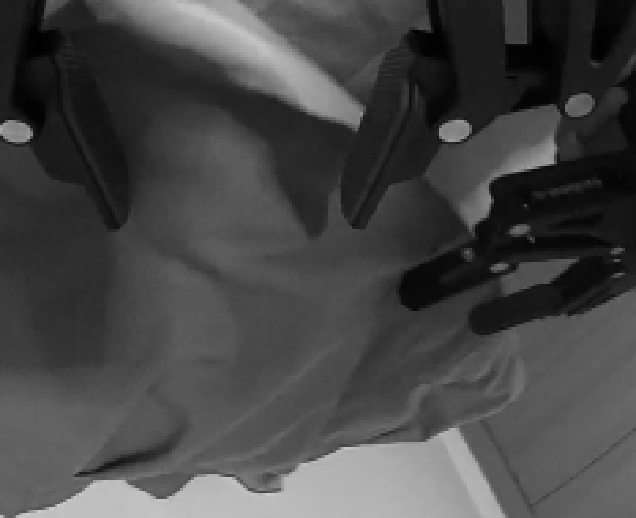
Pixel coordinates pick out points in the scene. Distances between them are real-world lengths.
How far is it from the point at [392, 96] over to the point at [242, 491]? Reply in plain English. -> distance from the point at [392, 96] to the point at [242, 491] is roughly 39.9cm
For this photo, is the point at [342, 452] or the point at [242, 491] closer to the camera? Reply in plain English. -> Of the point at [342, 452] and the point at [242, 491], the lower depth value goes to the point at [242, 491].
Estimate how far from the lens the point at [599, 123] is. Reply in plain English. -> The point at [599, 123] appears at a camera distance of 17.8cm.
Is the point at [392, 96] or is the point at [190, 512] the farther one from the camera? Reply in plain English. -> In terms of distance to the camera, between the point at [392, 96] and the point at [190, 512] the larger belongs to the point at [190, 512].
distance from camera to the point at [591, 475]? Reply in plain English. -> From where the picture was taken, the point at [591, 475] is about 99.5cm away.
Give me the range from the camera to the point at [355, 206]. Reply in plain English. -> The depth of the point at [355, 206] is 11.1cm.
